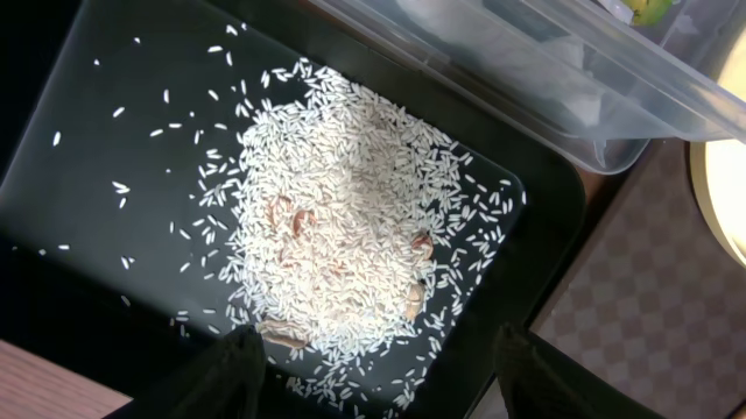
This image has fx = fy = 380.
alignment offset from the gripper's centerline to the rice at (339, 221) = left by 1.8 centimetres, then down by 2.0 centimetres
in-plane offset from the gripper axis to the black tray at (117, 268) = left by 13.7 centimetres, then down by 4.4 centimetres
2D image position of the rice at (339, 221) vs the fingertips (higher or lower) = higher
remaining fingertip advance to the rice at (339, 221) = 10.4 centimetres
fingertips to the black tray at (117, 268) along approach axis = 9.5 centimetres
